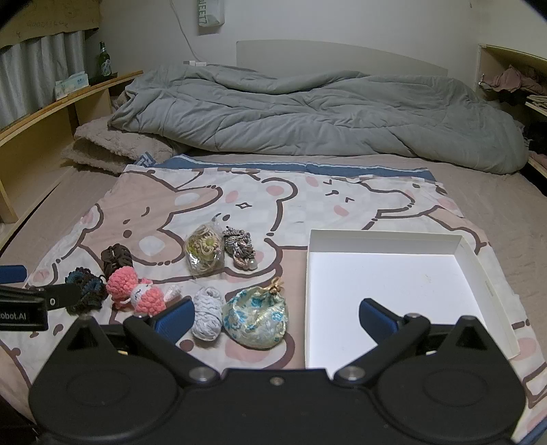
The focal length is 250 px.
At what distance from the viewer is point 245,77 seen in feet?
3.30

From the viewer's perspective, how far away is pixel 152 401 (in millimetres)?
41

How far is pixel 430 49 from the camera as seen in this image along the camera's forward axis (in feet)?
3.04

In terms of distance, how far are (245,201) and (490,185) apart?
2.918 ft

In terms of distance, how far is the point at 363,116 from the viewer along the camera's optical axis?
0.82m

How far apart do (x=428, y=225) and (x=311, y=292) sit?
336mm

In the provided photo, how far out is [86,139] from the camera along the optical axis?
2.318ft

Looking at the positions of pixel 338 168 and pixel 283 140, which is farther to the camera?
pixel 283 140

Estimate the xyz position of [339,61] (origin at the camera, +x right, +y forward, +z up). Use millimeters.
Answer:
(306, 1042, 896)

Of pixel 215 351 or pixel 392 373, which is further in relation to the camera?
pixel 215 351

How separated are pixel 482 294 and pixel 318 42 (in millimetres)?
1284

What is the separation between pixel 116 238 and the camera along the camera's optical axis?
19.69 inches

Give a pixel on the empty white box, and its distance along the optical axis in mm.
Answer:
[393,291], 385 mm

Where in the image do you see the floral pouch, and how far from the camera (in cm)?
(256, 317), 33.0 cm

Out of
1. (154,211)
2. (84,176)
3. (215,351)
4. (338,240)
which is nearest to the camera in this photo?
(215,351)

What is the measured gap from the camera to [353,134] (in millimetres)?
814

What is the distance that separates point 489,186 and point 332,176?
0.63m

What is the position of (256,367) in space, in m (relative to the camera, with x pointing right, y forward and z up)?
(-0.029, 0.299, -0.168)

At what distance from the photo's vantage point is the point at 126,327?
0.07m
